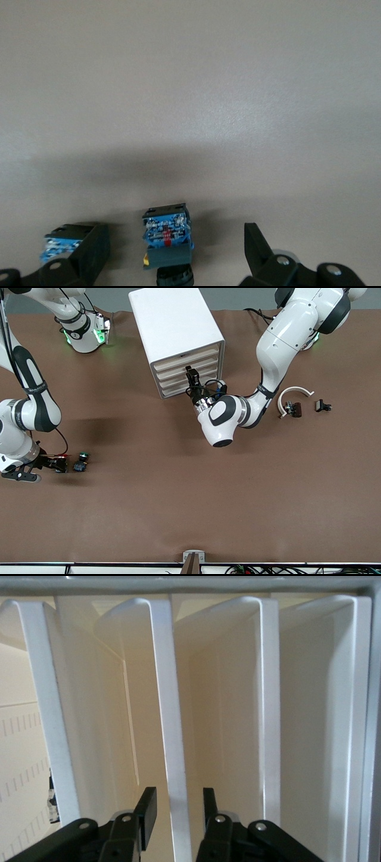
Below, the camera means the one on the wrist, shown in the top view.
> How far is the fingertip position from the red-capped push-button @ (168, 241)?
20 millimeters in a straight line.
